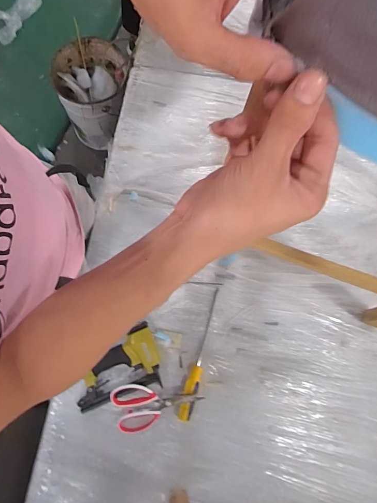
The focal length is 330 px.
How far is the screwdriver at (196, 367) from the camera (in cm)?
71.6
